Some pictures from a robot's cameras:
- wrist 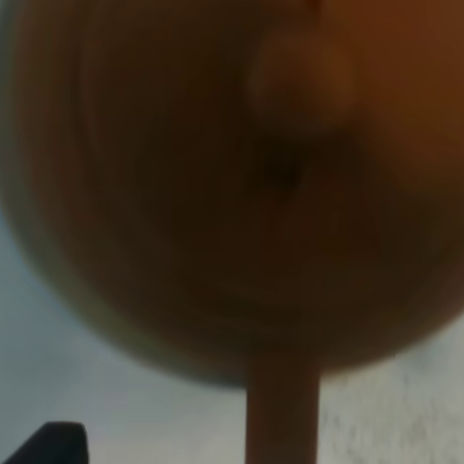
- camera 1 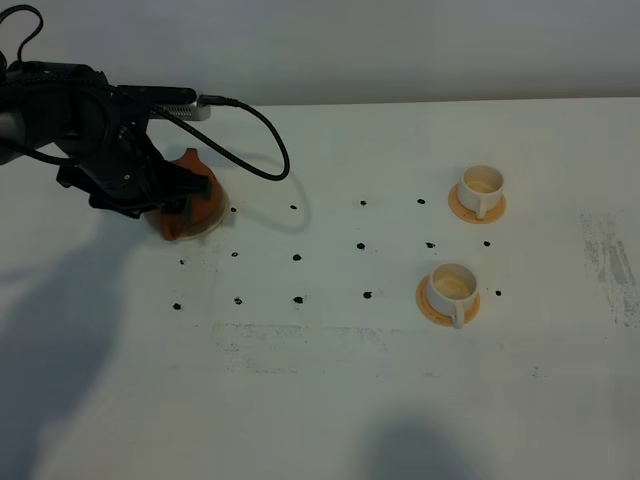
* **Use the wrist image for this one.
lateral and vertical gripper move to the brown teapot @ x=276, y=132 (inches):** left by 0 and up by 2
